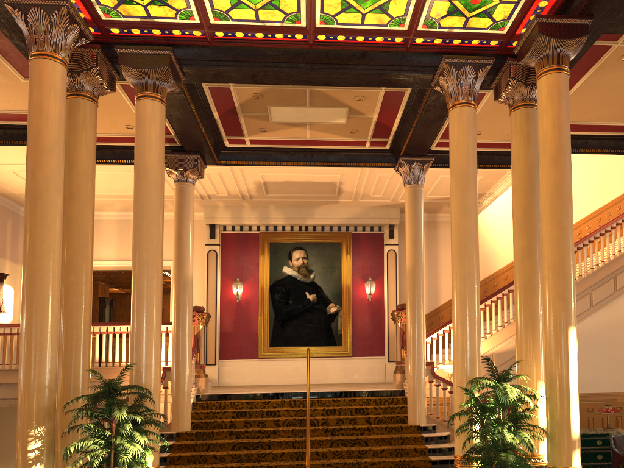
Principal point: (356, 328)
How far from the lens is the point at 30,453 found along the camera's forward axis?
5.27 m

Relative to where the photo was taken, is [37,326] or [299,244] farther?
[299,244]

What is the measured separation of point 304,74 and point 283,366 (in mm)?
8655

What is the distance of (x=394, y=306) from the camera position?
14624 mm

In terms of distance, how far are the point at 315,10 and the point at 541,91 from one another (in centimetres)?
278

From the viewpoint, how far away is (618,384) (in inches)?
451

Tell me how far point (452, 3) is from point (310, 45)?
1.81 m

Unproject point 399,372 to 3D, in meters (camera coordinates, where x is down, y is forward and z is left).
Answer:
(0.90, 10.91, -0.95)

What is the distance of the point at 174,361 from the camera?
9.37 metres

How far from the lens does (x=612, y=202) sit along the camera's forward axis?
15.7 metres

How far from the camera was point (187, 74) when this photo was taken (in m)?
6.92

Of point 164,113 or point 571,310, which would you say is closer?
point 571,310

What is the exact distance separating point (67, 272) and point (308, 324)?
28.1 feet

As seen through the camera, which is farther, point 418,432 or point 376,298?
point 376,298

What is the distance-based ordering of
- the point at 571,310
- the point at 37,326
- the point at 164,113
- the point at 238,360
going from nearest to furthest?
1. the point at 37,326
2. the point at 571,310
3. the point at 164,113
4. the point at 238,360

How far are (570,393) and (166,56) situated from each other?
242 inches

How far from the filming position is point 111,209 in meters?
14.3

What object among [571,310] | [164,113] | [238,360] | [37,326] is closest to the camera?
[37,326]

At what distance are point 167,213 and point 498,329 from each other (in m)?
9.44

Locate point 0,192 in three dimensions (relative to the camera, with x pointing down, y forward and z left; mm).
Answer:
(-3255, 12665, 8481)

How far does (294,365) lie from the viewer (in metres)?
14.4

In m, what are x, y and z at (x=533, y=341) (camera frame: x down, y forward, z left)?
(0.16, 6.62, -2.25)

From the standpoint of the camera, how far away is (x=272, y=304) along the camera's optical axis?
14.4m
